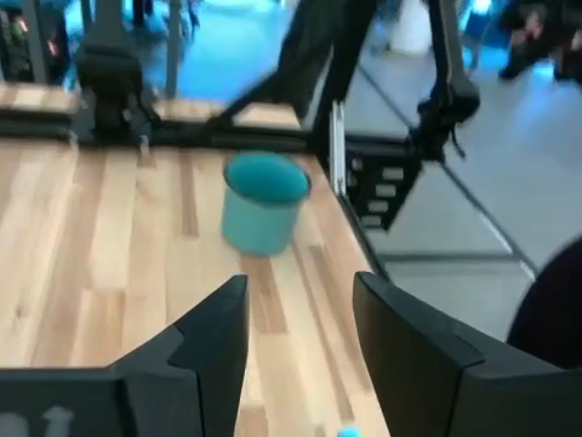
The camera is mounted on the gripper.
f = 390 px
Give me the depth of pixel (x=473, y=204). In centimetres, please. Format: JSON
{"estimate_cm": 233.7}
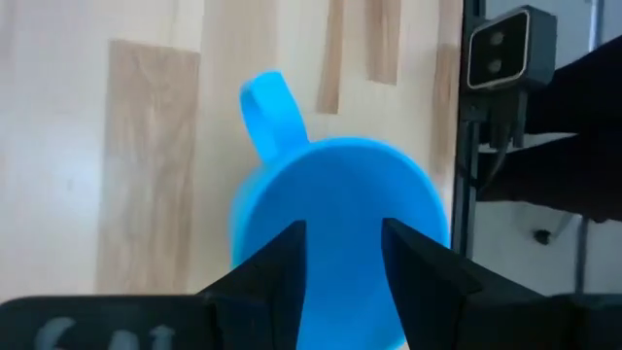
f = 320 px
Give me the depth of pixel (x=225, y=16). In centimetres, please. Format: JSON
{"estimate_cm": 18.6}
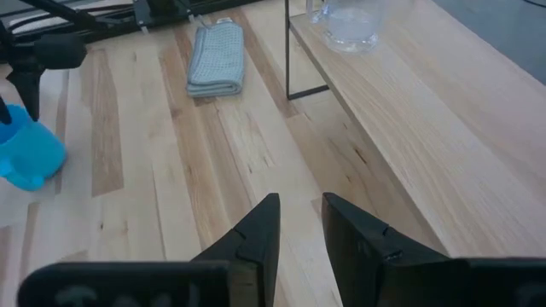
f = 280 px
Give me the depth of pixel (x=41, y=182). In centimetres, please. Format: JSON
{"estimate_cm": 40.5}
